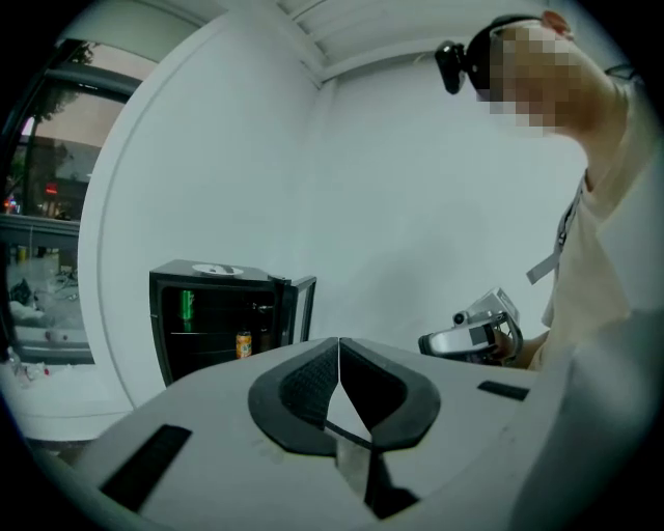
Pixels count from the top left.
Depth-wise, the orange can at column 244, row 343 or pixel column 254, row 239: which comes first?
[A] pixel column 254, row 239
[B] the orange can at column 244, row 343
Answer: B
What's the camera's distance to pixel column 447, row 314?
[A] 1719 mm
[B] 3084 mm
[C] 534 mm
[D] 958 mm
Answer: C
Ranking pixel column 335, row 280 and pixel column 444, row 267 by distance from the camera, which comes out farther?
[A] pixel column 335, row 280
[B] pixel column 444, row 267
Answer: A
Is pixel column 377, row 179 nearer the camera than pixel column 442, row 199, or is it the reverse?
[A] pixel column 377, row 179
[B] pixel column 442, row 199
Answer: B
